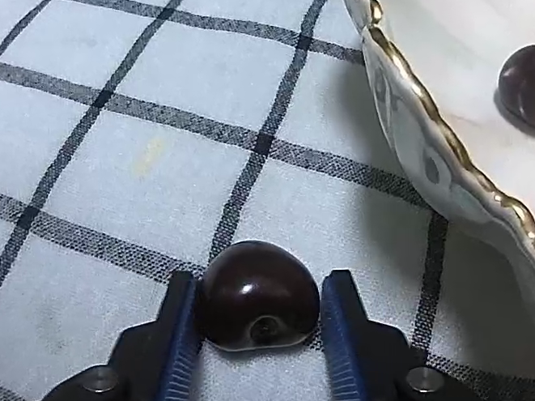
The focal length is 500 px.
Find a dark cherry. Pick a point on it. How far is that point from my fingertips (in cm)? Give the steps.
Where the fingertips would meet: pixel (264, 288), depth ≈ 12.9 cm
Dark cherry: pixel (260, 305), depth ≈ 10.8 cm
Forward = object depth - fingertip depth = 10.8 - 12.9 = -2.1 cm
Right of the fingertips ≈ -0.1 cm
Down from the fingertips ≈ -0.2 cm
Straight-line distance = √(forward² + right² + down²) = √((-2.1)² + (-0.1)² + (-0.2)²) = 2.1 cm
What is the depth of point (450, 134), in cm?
7.8
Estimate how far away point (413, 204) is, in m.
0.15
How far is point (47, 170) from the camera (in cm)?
15.3
